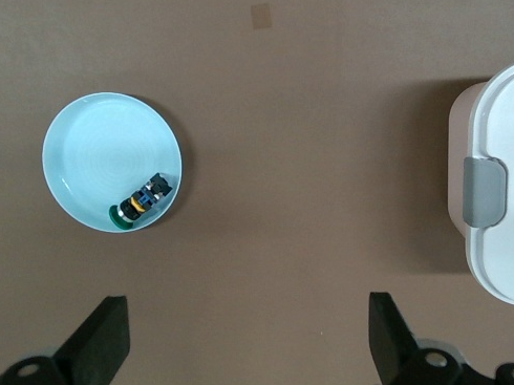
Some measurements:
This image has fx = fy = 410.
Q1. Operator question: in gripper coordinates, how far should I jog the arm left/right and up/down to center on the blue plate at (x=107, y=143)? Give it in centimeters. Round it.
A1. It's 22 centimeters left and 3 centimeters up.

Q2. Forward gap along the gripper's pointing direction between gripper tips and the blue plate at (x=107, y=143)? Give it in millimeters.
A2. Still 380 millimeters.

